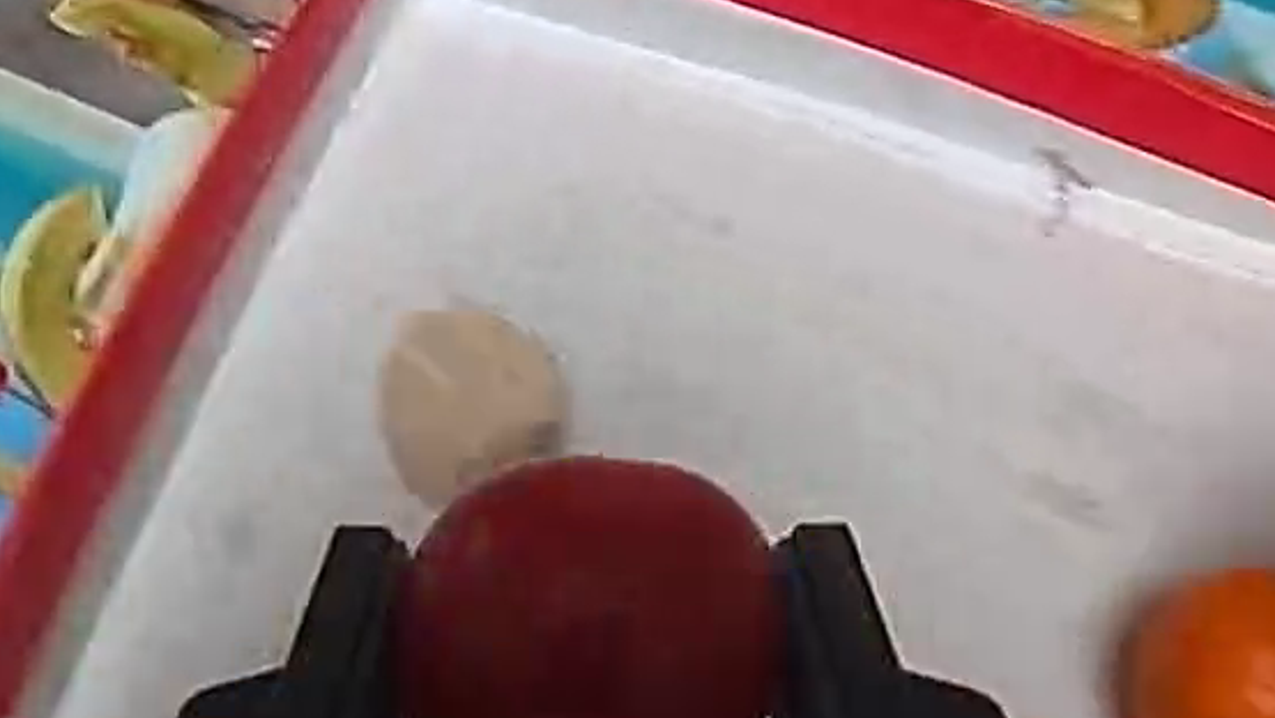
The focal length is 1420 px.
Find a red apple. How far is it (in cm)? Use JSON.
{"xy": [597, 606], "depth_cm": 10.1}
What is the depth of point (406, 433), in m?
0.185
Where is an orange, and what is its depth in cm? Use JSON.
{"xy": [1248, 657], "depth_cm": 15.9}
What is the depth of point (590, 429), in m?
0.204
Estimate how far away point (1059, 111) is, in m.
0.236
